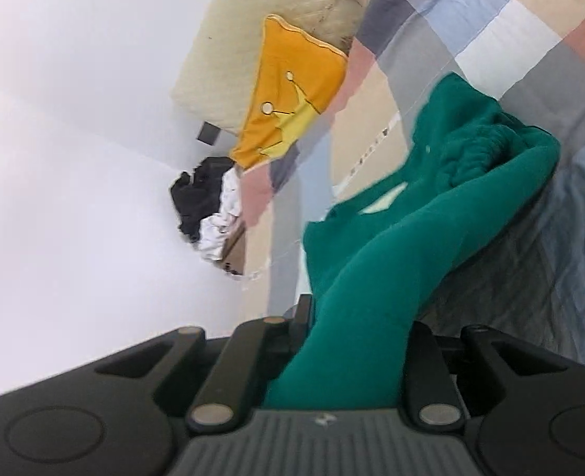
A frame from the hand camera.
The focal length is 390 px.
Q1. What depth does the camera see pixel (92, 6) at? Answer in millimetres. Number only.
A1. 1243

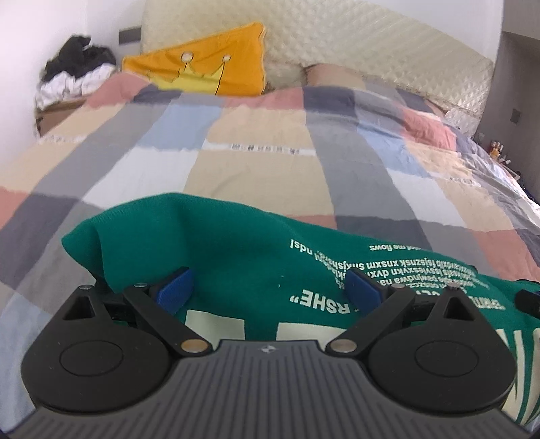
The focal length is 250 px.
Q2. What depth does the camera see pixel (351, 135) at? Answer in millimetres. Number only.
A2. 635

